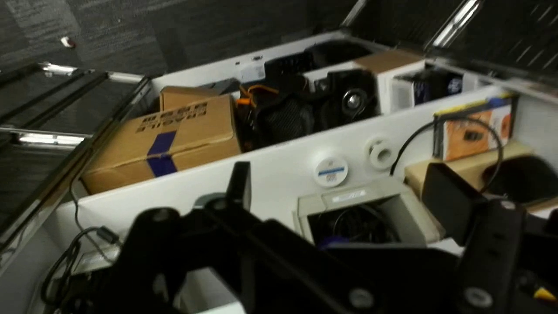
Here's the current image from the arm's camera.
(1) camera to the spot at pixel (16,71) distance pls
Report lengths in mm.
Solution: 1100
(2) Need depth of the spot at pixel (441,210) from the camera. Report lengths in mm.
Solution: 145
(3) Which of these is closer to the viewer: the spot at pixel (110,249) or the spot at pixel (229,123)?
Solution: spot at pixel (110,249)
